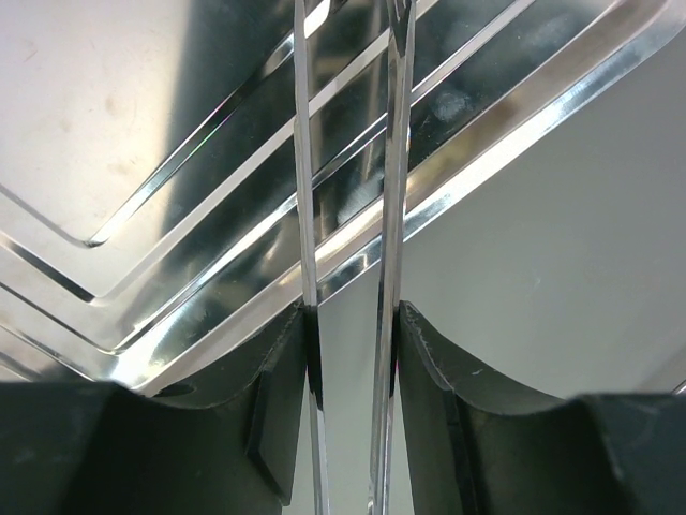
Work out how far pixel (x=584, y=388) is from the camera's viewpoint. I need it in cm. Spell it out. Twenty-four centimetres
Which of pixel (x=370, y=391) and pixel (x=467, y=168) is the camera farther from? Pixel (x=370, y=391)
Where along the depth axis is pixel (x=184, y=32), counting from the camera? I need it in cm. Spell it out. Fifteen centimetres
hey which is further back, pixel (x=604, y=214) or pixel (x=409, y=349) Pixel (x=604, y=214)
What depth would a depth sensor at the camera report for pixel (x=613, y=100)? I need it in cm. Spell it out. Seventeen centimetres
